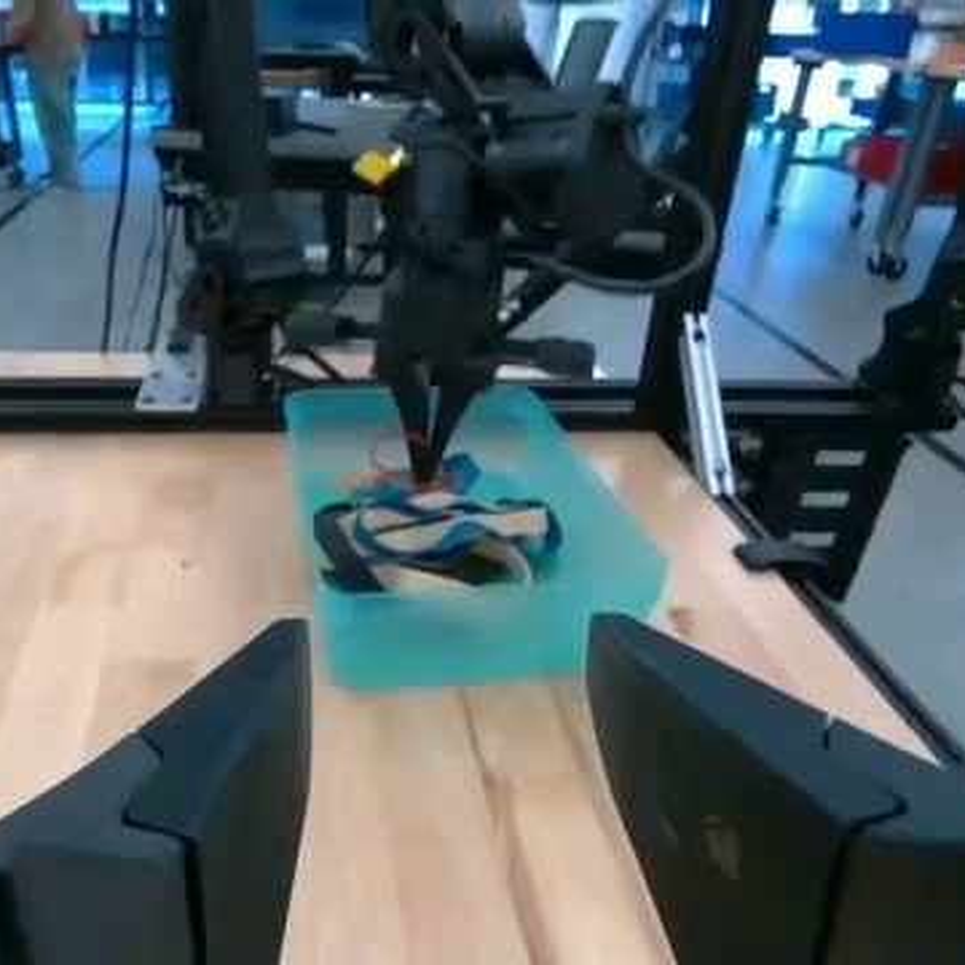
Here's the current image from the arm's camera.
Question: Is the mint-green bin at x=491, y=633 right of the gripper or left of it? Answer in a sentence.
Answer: Relative to the end effector, the mint-green bin at x=491, y=633 falls on the right.

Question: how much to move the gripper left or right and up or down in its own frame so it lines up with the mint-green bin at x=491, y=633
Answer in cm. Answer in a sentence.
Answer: The sideways and vertical offset from the gripper's axis to the mint-green bin at x=491, y=633 is 5.4 centimeters to the right and 16.4 centimeters down.

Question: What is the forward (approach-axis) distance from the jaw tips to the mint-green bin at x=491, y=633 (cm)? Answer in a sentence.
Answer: The gripper's remaining advance to be level with the mint-green bin at x=491, y=633 is 29.6 centimeters.

